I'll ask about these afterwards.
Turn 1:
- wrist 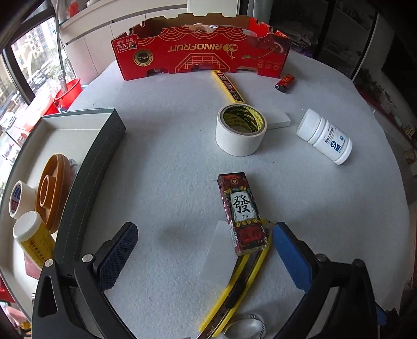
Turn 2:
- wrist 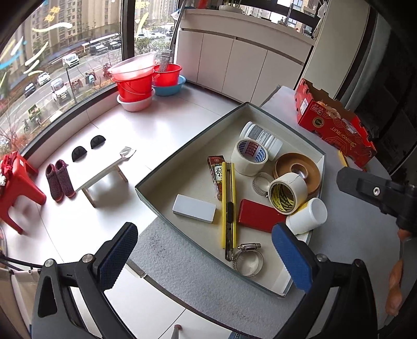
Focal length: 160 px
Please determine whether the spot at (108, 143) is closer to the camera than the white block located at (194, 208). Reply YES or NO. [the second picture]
NO
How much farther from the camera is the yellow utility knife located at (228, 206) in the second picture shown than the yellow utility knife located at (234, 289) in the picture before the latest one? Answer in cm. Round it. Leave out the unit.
9
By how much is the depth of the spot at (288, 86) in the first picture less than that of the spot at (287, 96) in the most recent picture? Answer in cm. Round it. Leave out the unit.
26
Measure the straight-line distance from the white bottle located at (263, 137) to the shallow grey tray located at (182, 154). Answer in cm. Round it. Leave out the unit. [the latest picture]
13
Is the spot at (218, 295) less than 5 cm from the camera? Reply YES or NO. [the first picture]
NO
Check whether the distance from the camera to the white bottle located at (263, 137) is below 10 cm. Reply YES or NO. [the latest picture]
NO
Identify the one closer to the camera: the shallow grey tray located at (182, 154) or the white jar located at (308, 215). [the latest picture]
white jar
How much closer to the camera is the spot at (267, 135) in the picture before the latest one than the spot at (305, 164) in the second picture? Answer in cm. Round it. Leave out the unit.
7
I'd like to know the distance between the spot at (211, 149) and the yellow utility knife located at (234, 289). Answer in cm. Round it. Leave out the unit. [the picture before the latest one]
13
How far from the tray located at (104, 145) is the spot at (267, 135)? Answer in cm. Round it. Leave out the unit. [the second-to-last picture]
17
